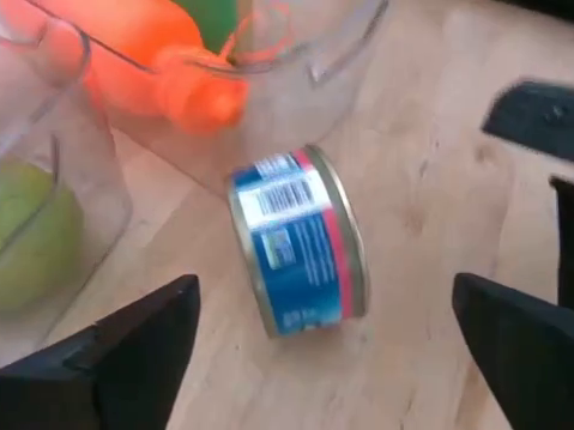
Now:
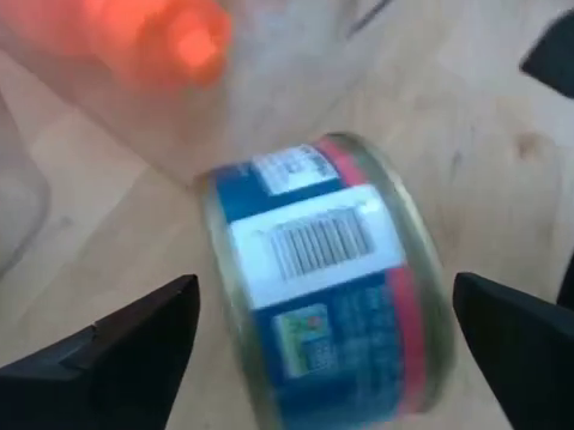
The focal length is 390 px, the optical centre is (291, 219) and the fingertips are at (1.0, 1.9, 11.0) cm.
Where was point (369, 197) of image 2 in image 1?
[313, 176]
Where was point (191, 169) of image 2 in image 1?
[221, 179]
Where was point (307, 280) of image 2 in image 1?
[276, 215]
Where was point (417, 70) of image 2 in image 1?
[392, 106]
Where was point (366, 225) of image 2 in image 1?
[308, 188]
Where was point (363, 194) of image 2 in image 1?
[310, 175]
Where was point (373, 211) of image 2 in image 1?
[314, 182]
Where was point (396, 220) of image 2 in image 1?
[327, 187]
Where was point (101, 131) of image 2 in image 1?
[165, 163]
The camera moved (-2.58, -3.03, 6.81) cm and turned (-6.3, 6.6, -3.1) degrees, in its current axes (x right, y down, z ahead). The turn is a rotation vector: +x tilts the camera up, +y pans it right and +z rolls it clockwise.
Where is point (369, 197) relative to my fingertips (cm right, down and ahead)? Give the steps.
Match in image 1: (313, 176)
Lens distortion: small
Without the rotation = (313, 176) rotated by (6.3, -6.6, 3.1) degrees = (272, 132)
Disparity in x = 272 - 369 = -97 px
Pixels from centre = 272 - 291 = -19 px
Depth = (focal length × move right - pixels from centre × move ahead) / disparity = (390 × (-2.58) - (-19) × 6.81) / (-97) = (-1006.2 - (-129.39)) / (-97) = -876.81 / (-97) = 9.0 cm
Right of the camera = (x - centre x) × depth / focal length = (369 - 291) × 9.0 / 390 = 1.8 cm
Down from the camera = (y - centre y) × depth / focal length = (197 - 219) × 9.0 / 390 = -0.5 cm
From the fingertips = (right, down, depth) - fingertips = (1.8, -0.5, 9.0) - (1.0, 1.9, 11.0) = (0.8, -2.4, -2.0) cm
Would the fingertips close on that exact spot? no
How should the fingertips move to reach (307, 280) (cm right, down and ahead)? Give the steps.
Match in image 1: (276, 215)
Lens distortion: small
Without the rotation = (276, 215) rotated by (6.3, -6.6, 3.1) degrees = (232, 170)
Disparity in y = 170 - 280 = -110 px
Pixels from centre = 170 - 219 = -49 px
Depth = (focal length × move down - pixels from centre × move ahead) / disparity = (390 × (-3.03) - (-49) × 6.81) / (-110) = (-1181.7 - (-333.69)) / (-110) = -848.01 / (-110) = 7.7 cm
Right of the camera = (x - centre x) × depth / focal length = (307 - 291) × 7.7 / 390 = 0.3 cm
Down from the camera = (y - centre y) × depth / focal length = (280 - 219) × 7.7 / 390 = 1.2 cm
From the fingertips = (right, down, depth) - fingertips = (0.3, 1.2, 7.7) - (1.0, 1.9, 11.0) = (-0.7, -0.7, -3.3) cm
Would the fingertips close on that exact spot? maybe
